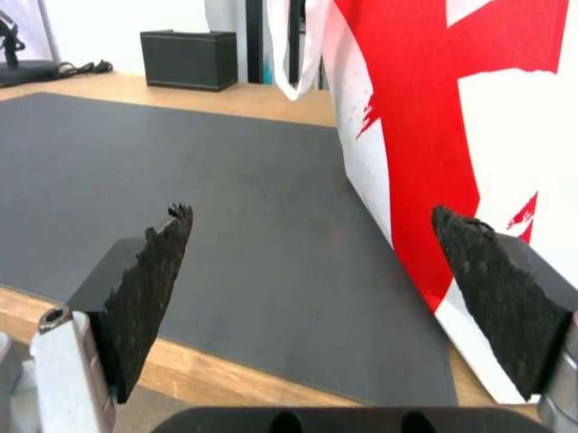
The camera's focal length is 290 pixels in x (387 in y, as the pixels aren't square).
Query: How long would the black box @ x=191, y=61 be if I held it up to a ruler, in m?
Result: That's around 0.23 m.
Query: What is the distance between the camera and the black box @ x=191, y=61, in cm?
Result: It's roughly 70 cm from the lens.
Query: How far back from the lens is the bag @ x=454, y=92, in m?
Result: Around 0.16 m.
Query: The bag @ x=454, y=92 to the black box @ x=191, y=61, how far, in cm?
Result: 67 cm or so.
